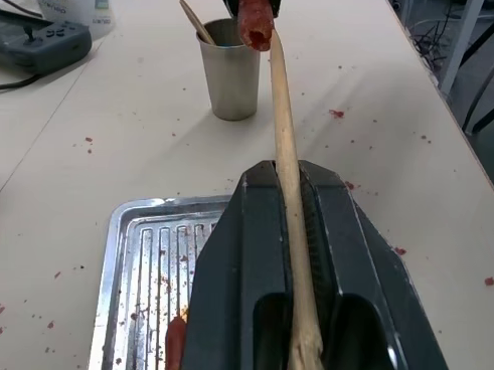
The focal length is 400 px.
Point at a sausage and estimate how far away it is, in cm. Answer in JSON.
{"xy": [255, 9], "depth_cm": 15.0}
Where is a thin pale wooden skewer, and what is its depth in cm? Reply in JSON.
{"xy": [304, 366], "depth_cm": 6.1}
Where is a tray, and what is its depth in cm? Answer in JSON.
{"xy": [157, 237], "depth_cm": 27.8}
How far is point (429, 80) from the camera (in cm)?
44.0
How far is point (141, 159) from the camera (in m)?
0.352
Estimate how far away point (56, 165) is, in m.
0.348
